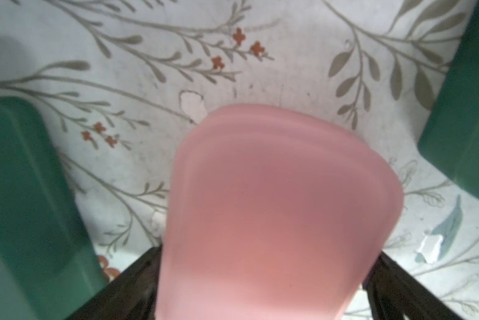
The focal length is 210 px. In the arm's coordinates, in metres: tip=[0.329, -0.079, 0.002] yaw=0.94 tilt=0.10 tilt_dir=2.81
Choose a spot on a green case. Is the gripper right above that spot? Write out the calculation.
Green case: at (44, 275)
Spot straight below the gripper: (269, 257)
Offset right in the image ≈ -0.085 m
Offset up in the image ≈ 0.008 m (measured parallel to the ground, though from here the point appears below the landing spot)
Image right, in the arm's axes = (cos(yaw), sin(yaw)) = (cos(0.94), sin(0.94)) = (0.590, 0.808)
Image up, in the arm's axes = (-sin(yaw), cos(yaw)) = (-0.808, 0.590)
Move = offset right × image right + offset up × image up = -0.085 × (0.590, 0.808) + 0.008 × (-0.808, 0.590) = (-0.057, -0.064) m
Target = tip + move = (0.329, -0.079) + (-0.057, -0.064) = (0.272, -0.143) m
Distance to move = √((-0.057)² + (-0.064)²) = 0.086 m
Lined up (within 0.02 m)? 0.086 ≥ 0.02, so no
